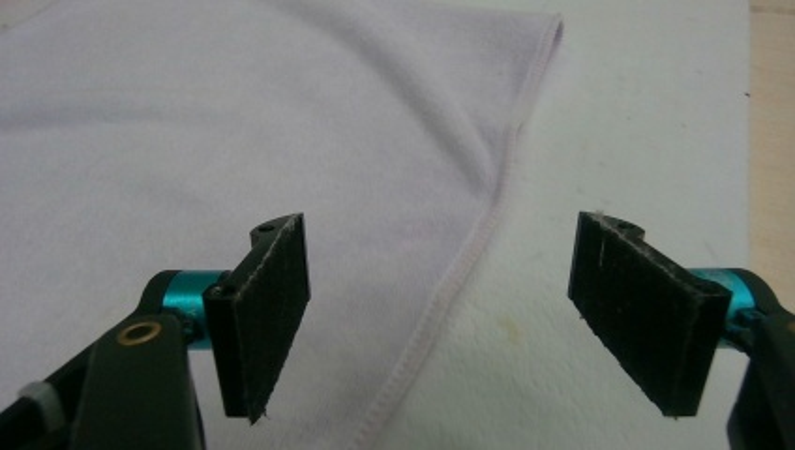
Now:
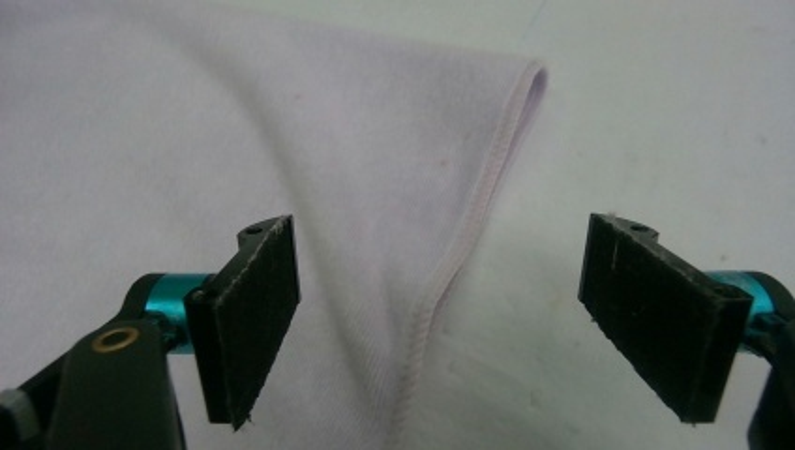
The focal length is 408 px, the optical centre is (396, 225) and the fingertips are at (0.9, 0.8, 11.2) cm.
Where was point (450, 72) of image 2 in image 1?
[498, 22]
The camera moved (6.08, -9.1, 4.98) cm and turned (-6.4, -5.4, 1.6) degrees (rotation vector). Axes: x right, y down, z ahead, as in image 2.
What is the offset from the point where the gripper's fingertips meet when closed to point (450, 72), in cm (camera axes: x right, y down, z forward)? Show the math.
Same point in image 1: (498, 22)
Lens distortion: small
Without the rotation = (498, 22) rotated by (6.4, 5.4, -1.6) degrees = (541, -49)
Parallax in y = -49 - 72 = -121 px
Pixels from centre = -49 - 225 = -274 px
Depth = (focal length × move down - pixels from centre × move ahead) / parallax = (408 × (-9.1) - (-274) × 4.98) / (-121) = (-3712.8 - (-1364.52)) / (-121) = -2348.28 / (-121) = 19.4 cm
Right of the camera = (x - centre x) × depth / focal length = (450 - 396) × 19.4 / 408 = 2.6 cm
Down from the camera = (y - centre y) × depth / focal length = (72 - 225) × 19.4 / 408 = -7.3 cm
Offset = (right, down, depth) - fingertips = (2.6, -7.3, 19.4) - (0.9, 0.8, 11.2) = (1.7, -8.1, 8.2) cm
Is that point where the fingertips would close? no
